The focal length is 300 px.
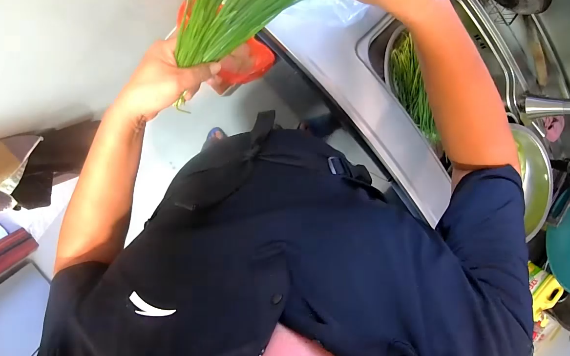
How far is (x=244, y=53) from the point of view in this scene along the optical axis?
0.703 meters

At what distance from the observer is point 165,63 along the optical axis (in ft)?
1.015

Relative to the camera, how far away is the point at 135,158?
1.145 ft

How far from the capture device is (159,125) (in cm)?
139.0

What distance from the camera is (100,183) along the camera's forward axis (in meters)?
0.308

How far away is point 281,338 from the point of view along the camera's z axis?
179 mm

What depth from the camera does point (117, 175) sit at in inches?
12.70

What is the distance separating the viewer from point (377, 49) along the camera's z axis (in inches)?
27.48

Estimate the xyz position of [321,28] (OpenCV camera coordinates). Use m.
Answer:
(0.084, -0.307, 0.565)

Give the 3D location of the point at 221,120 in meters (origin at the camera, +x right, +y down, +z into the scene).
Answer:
(-0.285, -0.263, 1.328)

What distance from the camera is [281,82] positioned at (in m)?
1.246

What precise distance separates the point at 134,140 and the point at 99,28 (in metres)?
0.427

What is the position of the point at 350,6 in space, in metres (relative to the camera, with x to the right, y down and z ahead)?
(0.112, -0.262, 0.406)

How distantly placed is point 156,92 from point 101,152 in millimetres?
99
